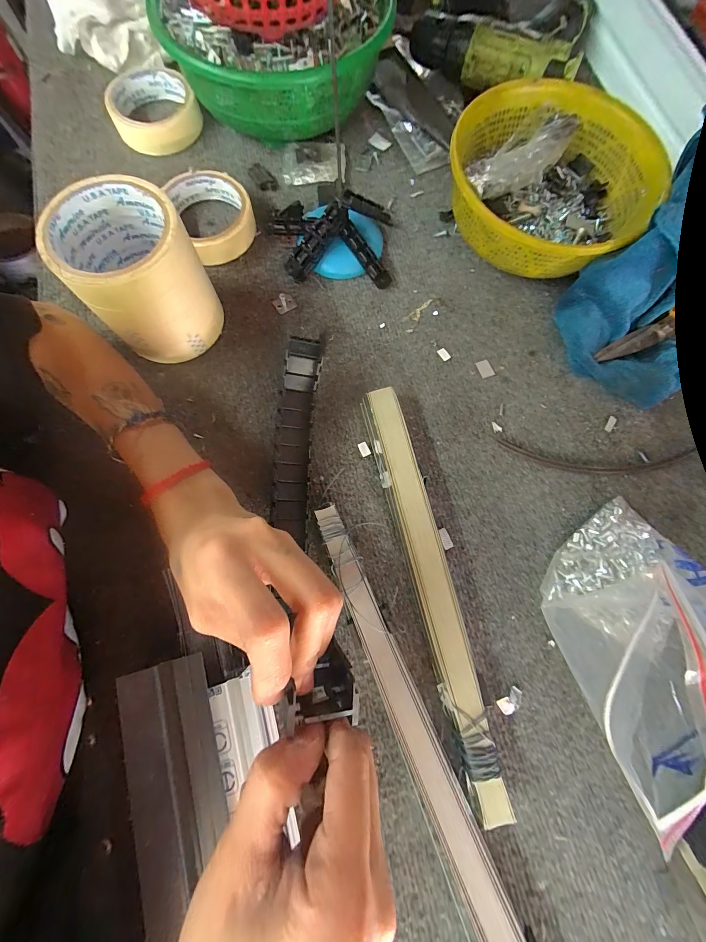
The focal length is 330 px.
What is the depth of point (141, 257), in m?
0.23
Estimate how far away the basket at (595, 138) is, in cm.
32.5
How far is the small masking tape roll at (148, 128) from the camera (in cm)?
36.3
